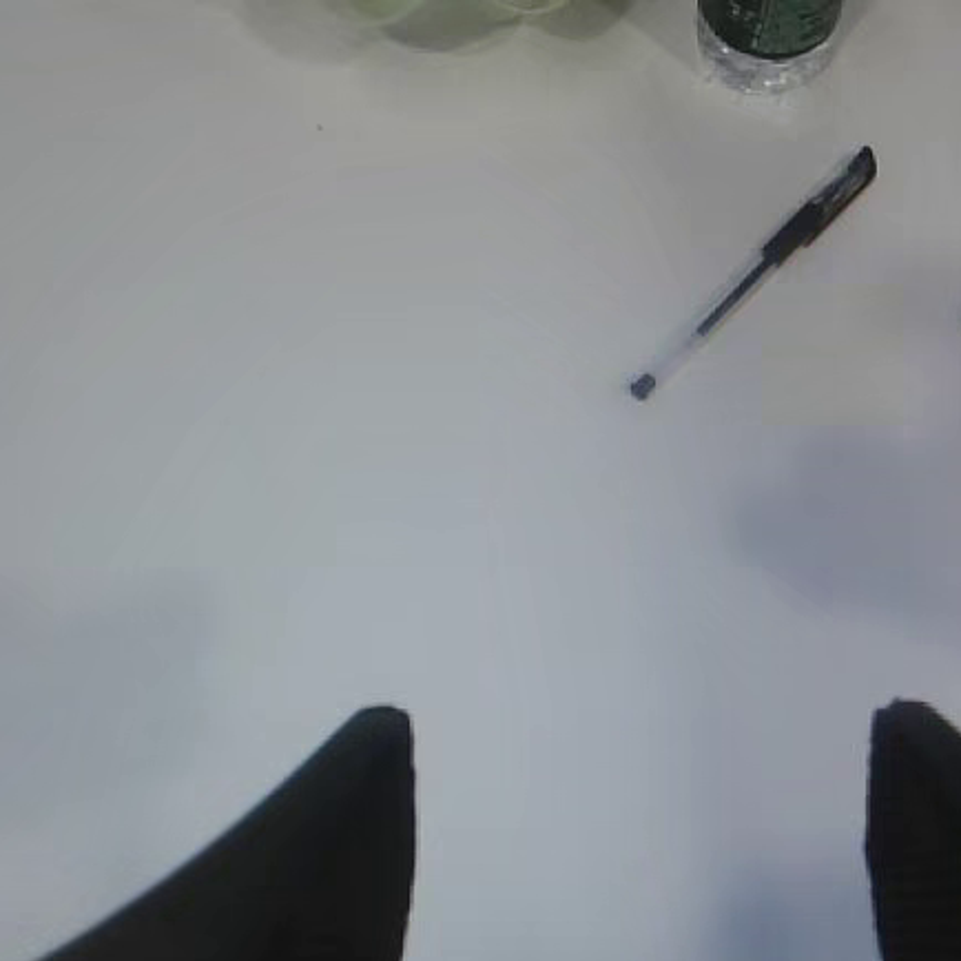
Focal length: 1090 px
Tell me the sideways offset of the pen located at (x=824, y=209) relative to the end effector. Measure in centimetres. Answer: About 8 centimetres to the right.
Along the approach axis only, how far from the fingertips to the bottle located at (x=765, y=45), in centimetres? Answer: 38 centimetres ahead.
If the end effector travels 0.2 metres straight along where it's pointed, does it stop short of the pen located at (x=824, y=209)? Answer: Yes.
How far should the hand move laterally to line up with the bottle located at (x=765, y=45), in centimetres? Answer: From here, 5 centimetres to the right.
